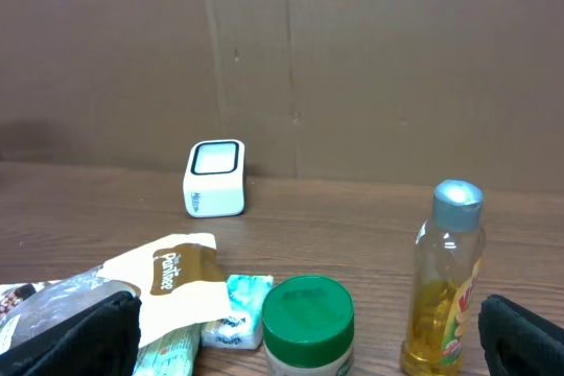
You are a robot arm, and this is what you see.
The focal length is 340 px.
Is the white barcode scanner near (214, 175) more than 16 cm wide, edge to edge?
No.
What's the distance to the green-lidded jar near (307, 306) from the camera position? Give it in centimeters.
23 cm.
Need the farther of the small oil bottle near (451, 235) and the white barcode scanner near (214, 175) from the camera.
The white barcode scanner.
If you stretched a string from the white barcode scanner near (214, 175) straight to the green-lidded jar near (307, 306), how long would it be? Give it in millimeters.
331 mm.
